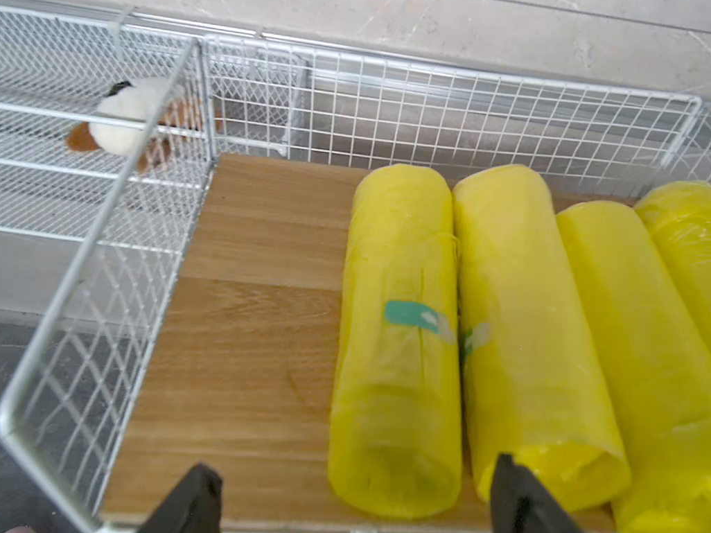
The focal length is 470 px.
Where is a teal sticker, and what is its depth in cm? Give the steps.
Position in the image: (411, 314)
Opposite edges: (384, 307), (450, 325)
Span in the image = √((450 − 384)² + (325 − 307)²) = 68 px
Physical span ≈ 2.5 cm
Depth = focal length × physical span / span in the image = 470 × 2.5 / 68 = 17.3 cm
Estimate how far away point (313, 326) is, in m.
0.21
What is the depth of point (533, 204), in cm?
21.6
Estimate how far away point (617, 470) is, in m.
0.14
